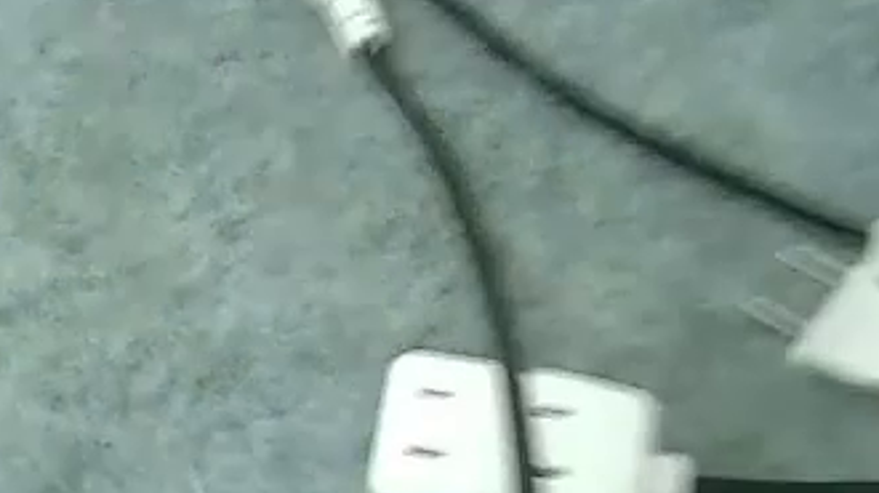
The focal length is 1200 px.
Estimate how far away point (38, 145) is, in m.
0.276
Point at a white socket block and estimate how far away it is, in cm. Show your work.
Position in the image: (440, 470)
Opposite edges: (377, 433), (687, 485)
Size in pixels = √((687 - 377)² + (485 - 433)²) = 314 px
Physical size ≈ 5.8 cm
Distance from the camera = focal length × physical size / size in pixels = 1200 × 5.8 / 314 = 22.2 cm
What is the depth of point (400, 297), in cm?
25.7
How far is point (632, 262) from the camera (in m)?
0.258
